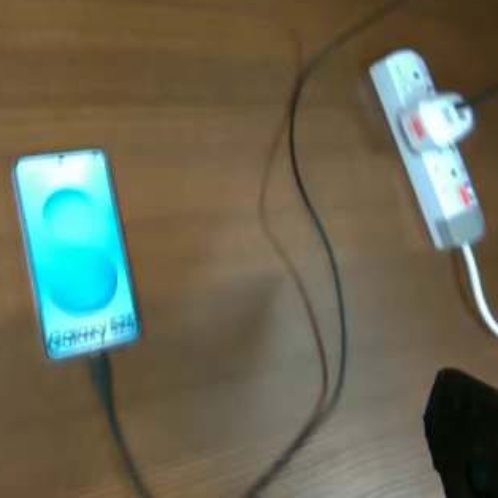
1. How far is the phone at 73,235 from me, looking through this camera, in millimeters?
379
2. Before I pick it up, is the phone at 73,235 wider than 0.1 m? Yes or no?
no
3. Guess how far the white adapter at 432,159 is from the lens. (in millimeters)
516
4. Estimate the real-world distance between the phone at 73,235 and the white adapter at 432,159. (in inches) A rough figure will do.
14
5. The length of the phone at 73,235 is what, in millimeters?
146
